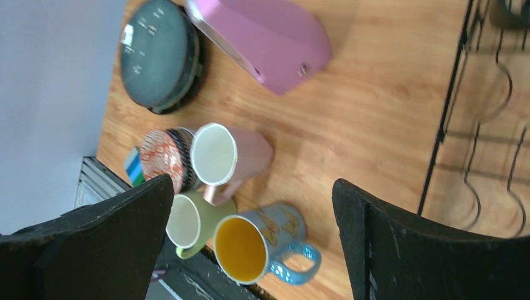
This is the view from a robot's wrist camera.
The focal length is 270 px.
from the fingertips to the handle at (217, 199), what's the x, y, z offset in cm? axes are x right, y down, z forward. Answer: (-6.0, 5.8, 25.1)
